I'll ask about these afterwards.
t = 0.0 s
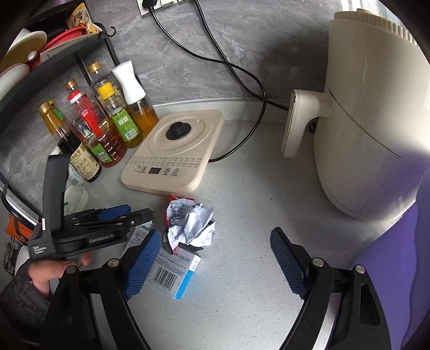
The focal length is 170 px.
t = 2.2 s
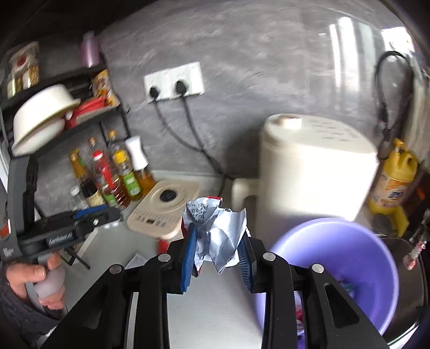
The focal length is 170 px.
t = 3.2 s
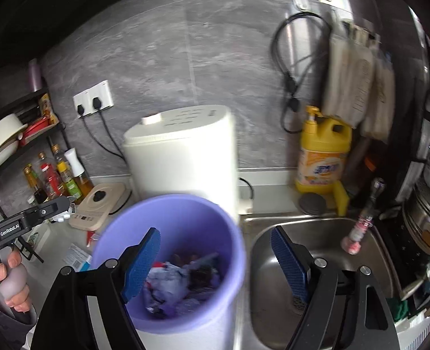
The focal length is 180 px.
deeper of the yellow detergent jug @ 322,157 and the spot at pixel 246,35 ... the yellow detergent jug @ 322,157
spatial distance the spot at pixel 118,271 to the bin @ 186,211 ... 191 mm
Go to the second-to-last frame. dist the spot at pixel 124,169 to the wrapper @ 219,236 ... 487 mm
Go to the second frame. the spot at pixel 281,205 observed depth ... 232 mm
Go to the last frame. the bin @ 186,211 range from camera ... 258 mm
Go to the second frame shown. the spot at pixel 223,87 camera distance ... 358 mm
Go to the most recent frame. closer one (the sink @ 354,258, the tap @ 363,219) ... the tap
